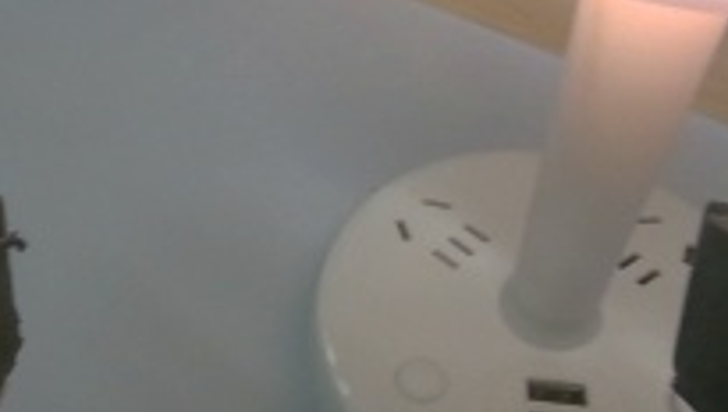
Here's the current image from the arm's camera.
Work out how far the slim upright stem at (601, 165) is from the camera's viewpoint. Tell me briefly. Maybe 148mm.
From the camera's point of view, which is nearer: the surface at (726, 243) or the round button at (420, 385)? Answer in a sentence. I'd say the surface at (726, 243).
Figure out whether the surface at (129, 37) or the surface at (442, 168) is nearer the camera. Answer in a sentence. I'd say the surface at (442, 168).
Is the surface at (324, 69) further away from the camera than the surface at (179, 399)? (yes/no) Yes
